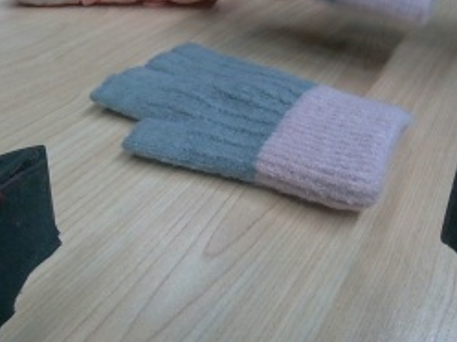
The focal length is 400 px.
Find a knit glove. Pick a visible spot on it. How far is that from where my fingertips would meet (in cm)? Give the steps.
Where the fingertips would meet: at (245, 175), depth ≈ 11.4 cm
Knit glove: at (239, 122), depth ≈ 20.1 cm
Forward = object depth − fingertip depth = 20.1 − 11.4 = 8.7 cm
Right of the fingertips ≈ 0.5 cm
Down from the fingertips ≈ -2.1 cm
Distance = √(forward² + right² + down²) = √(8.7² + 0.5² + (-2.1)²) = 9.0 cm
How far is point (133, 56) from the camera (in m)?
0.28
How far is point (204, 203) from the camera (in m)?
0.17
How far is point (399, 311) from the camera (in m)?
0.14
